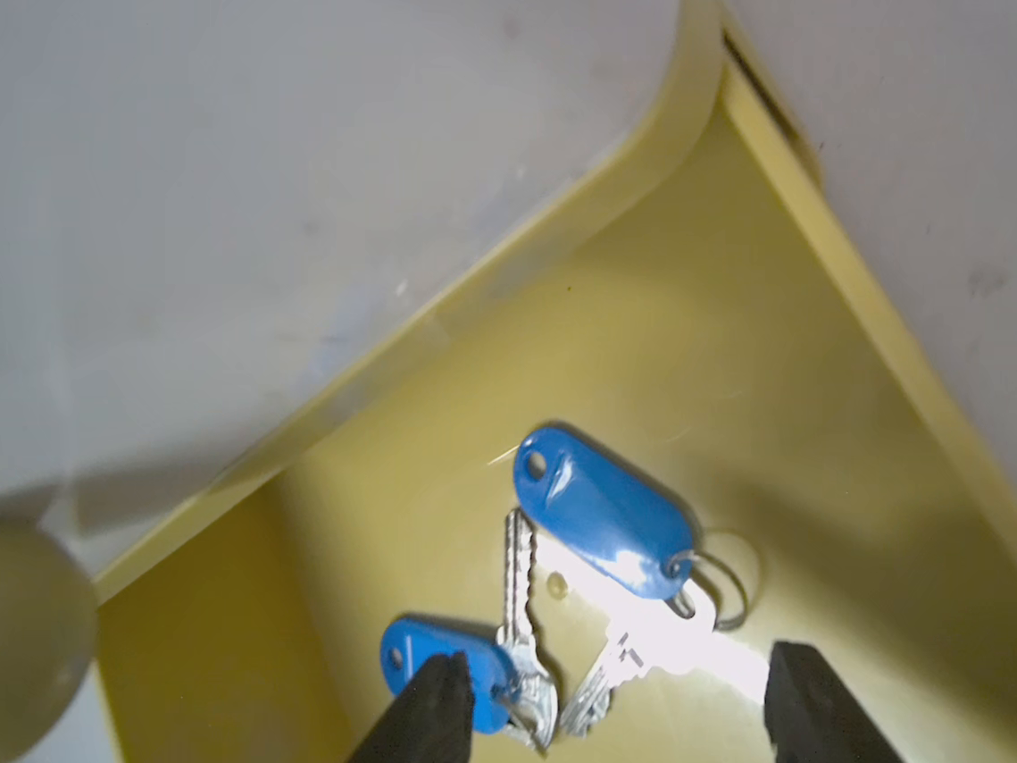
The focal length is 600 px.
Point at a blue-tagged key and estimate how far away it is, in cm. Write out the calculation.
Location: (587, 500)
Endpoints: (518, 453), (689, 574)
Span in pixels = sqrt((689 - 518)**2 + (574 - 453)**2) = 209 px
Actual span ~ 4.7 cm
Distance from the camera = focal length * actual span / span in pixels = 600 * 4.7 / 209 = 13.5 cm
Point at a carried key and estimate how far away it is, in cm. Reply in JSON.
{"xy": [533, 705], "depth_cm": 14.9}
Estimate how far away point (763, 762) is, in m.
0.122
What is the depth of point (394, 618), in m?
0.175
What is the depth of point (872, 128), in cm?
11.4
